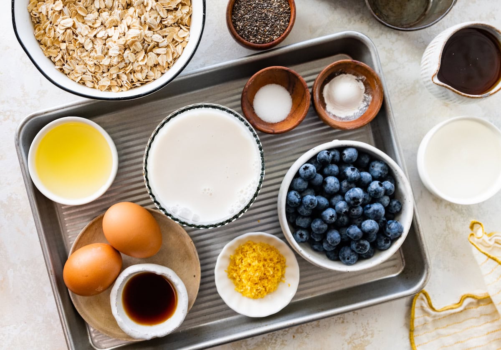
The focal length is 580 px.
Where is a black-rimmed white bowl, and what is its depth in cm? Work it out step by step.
Position in the image: (198, 178)
Opposite edges: (145, 181), (262, 150)
Size in pixels = sqrt((262 - 145)^2 + (181 - 150)^2) = 121 px
Real size ≈ 10.7 cm
Depth = focal length * real size / size in pixels = 580 * 10.7 / 121 = 51.3 cm
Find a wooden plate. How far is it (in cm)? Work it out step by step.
Position in the image: (166, 257)
Opposite edges: (75, 307), (190, 240)
Size in pixels = sqrt((190 - 75)^2 + (307 - 240)^2) = 133 px
Real size ≈ 12.5 cm
Depth = focal length * real size / size in pixels = 580 * 12.5 / 133 = 54.5 cm
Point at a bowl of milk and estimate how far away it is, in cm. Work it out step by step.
Position in the image: (203, 165)
Opposite edges: (192, 226), (216, 104)
Size in pixels = sqrt((216 - 192)^2 + (226 - 104)^2) = 124 px
Real size ≈ 11.0 cm
Depth = focal length * real size / size in pixels = 580 * 11.0 / 124 = 51.5 cm
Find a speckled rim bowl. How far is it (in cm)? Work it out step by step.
Position in the image: (398, 195)
Opposite edges: (282, 230), (411, 190)
Size in pixels = sqrt((411 - 282)^2 + (230 - 190)^2) = 135 px
Real size ≈ 12.0 cm
Depth = focal length * real size / size in pixels = 580 * 12.0 / 135 = 51.6 cm
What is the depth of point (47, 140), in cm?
54.0
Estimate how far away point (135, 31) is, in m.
0.51
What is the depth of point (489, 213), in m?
0.60
